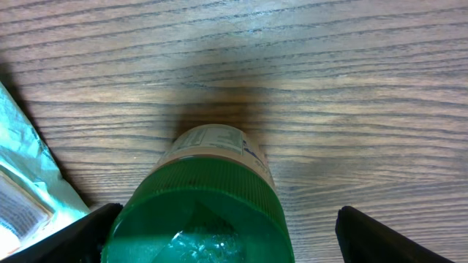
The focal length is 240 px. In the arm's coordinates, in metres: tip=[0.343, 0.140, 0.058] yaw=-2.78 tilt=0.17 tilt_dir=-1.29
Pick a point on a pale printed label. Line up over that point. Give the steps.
Pale printed label: pixel (216, 139)
Going straight down, the gripper lands at: (231, 217)
Error right in the image ≈ -0.007 m
Error up in the image ≈ 0.024 m
Image right, in the arm's axes = (cos(yaw), sin(yaw)) = (cos(-2.78), sin(-2.78)) = (-0.935, -0.354)
Image up, in the arm's axes = (-sin(yaw), cos(yaw)) = (0.354, -0.935)
Move = error right × image right + error up × image up = -0.007 × (-0.935, -0.354) + 0.024 × (0.354, -0.935) = (0.015, -0.020) m
Target = tip + move = (0.343, 0.140) + (0.015, -0.020) = (0.358, 0.120) m
Distance to move = √(0.015² + (-0.020)²) = 0.025 m
Lined up already (within 0.02 m)? 0.025 ≥ 0.02, so no
